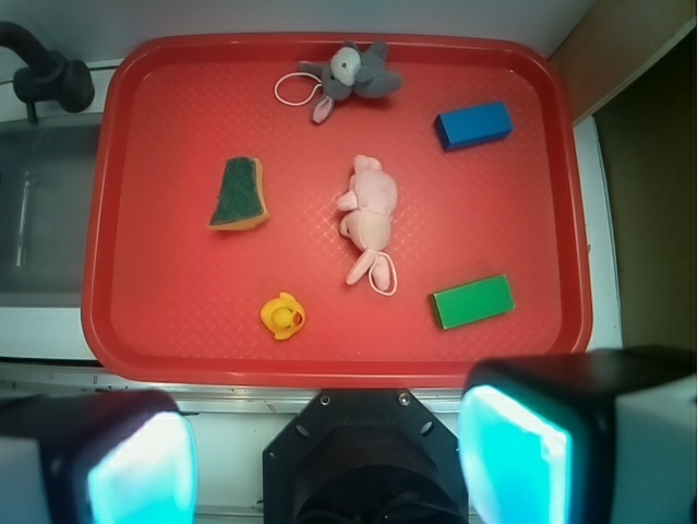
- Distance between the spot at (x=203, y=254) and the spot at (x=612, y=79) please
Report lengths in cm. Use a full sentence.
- As the crow flies, the spot at (x=203, y=254) to the spot at (x=612, y=79) is 34.8 cm.
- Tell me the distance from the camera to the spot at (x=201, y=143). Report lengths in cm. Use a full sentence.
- The spot at (x=201, y=143) sits 30.7 cm from the camera.
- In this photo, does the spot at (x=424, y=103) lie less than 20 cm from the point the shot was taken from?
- no
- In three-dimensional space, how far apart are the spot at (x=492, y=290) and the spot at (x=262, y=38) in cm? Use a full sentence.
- The direct distance between the spot at (x=492, y=290) and the spot at (x=262, y=38) works out to 28.9 cm.
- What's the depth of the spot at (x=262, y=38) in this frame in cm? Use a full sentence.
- The camera sees the spot at (x=262, y=38) at a depth of 30.4 cm.
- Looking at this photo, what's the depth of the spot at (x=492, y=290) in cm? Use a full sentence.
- The spot at (x=492, y=290) lies at roughly 28.4 cm from the camera.
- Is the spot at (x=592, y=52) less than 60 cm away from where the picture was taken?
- yes
